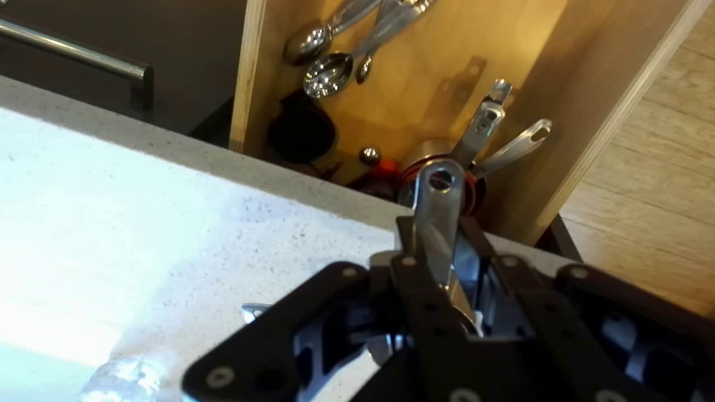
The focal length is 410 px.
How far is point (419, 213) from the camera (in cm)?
16.4
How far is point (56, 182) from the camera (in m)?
0.283
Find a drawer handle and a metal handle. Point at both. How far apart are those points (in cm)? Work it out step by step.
Drawer handle: pixel (137, 71), depth: about 31.6 cm
Metal handle: pixel (522, 146), depth: about 33.2 cm
Difference across the image: about 30.8 cm
Depth difference = 33.2 - 31.6 = 1.6 cm
Total distance = sqrt(difference across the image^2 + depth difference^2) = sqrt(30.8^2 + 1.6^2) = 30.8 cm
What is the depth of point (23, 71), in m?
0.298
